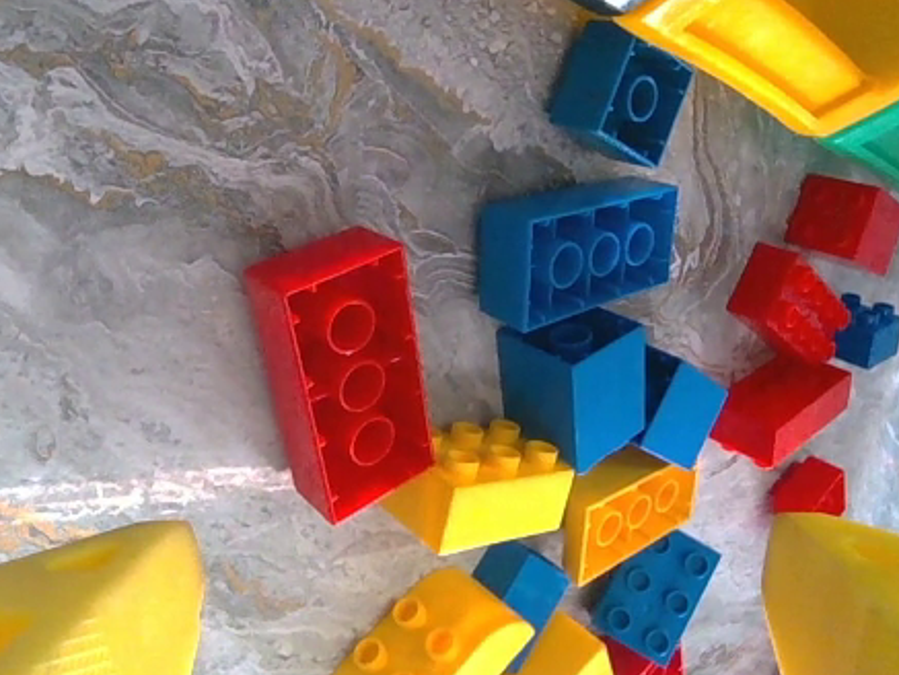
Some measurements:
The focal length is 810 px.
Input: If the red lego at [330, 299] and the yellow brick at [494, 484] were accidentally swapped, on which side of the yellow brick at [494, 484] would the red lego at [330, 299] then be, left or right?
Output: Right
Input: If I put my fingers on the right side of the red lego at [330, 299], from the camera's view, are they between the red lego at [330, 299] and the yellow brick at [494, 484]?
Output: Yes
